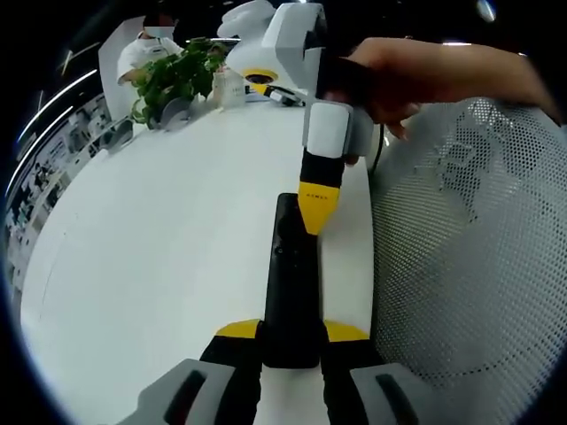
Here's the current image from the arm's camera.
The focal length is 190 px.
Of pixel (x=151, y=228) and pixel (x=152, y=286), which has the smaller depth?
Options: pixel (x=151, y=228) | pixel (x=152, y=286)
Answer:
pixel (x=152, y=286)
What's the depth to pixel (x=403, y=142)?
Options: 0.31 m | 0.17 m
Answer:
0.17 m
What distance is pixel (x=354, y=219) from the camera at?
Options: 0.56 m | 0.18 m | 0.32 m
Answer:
0.18 m
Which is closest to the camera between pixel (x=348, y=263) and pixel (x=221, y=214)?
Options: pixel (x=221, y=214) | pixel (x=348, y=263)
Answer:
pixel (x=348, y=263)
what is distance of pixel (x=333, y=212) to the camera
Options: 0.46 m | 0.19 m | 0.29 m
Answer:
0.19 m
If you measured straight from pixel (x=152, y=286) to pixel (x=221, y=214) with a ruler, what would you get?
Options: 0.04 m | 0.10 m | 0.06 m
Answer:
0.10 m
